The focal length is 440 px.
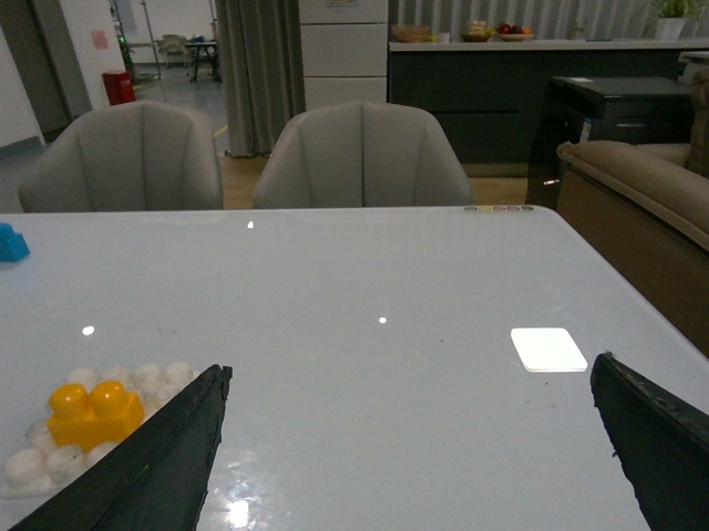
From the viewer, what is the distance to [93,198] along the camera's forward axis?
1049mm

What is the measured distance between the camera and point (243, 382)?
1.554 ft

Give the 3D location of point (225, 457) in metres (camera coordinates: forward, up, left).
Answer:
(0.389, -0.166, 0.115)

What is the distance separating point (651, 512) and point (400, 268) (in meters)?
0.607

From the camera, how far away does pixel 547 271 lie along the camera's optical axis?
26.43 inches

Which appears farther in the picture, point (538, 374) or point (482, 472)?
point (538, 374)

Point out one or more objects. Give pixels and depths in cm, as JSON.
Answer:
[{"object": "yellow block", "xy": [93, 414], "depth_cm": 36.5}]

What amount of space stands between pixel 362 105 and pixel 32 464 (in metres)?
0.866

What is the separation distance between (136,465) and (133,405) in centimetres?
35.9

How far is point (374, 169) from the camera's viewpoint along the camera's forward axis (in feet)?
3.231

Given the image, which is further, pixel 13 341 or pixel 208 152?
pixel 208 152

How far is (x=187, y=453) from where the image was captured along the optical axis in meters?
0.081

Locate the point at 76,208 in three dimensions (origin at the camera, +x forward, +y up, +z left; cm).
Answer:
(104.7, 14.9, 66.5)

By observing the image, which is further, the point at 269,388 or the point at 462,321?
the point at 462,321

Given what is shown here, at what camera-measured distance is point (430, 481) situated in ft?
1.207

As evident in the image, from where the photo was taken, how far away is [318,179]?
3.259 feet

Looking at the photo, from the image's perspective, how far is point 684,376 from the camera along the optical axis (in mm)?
471

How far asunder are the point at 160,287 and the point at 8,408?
247mm
